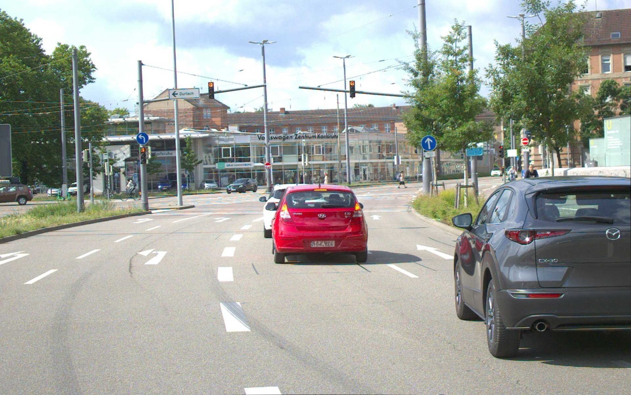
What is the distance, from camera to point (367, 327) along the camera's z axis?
38.7 ft

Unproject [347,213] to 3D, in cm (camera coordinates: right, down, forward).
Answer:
(62, 35, 2037)

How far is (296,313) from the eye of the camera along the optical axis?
13089 millimetres

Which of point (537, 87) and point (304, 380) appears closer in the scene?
point (304, 380)

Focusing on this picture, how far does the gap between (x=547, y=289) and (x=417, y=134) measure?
38.4m

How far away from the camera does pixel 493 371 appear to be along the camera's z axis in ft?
29.3

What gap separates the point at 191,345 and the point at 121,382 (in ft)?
6.49

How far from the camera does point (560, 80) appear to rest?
23106 mm

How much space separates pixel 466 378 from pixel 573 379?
2.69 ft

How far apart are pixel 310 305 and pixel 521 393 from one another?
606cm

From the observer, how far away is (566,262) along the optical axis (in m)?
8.64

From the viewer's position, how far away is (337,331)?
11.4 metres

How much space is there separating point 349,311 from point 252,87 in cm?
4220

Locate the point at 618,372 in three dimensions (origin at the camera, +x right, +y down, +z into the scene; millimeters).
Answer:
(2396, 1396, 8836)

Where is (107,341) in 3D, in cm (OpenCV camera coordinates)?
(-201, 143, 1099)

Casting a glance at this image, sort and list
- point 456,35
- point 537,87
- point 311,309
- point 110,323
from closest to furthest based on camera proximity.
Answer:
point 110,323
point 311,309
point 537,87
point 456,35

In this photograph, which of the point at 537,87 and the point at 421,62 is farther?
the point at 421,62

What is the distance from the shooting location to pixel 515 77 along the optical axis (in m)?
23.6

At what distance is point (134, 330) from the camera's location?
38.1 feet

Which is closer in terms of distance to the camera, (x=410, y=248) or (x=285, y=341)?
(x=285, y=341)

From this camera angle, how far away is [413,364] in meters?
9.38

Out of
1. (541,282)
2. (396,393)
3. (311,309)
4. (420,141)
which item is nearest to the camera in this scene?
(396,393)

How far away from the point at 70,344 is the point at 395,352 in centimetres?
310
